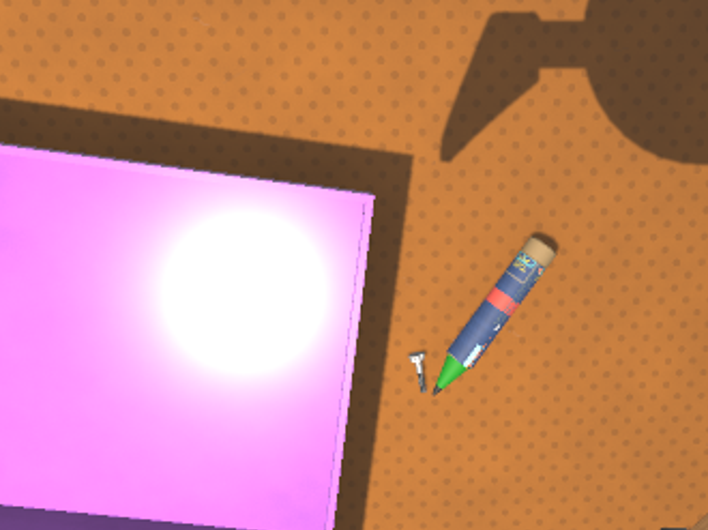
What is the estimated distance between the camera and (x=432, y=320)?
0.421 meters

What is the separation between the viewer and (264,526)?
1.426 feet

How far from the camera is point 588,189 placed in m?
0.412

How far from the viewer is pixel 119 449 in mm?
430

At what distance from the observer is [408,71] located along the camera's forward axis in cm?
40.6

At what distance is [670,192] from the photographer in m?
0.411

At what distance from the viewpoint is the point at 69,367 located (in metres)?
0.424

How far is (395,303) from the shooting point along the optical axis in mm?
421
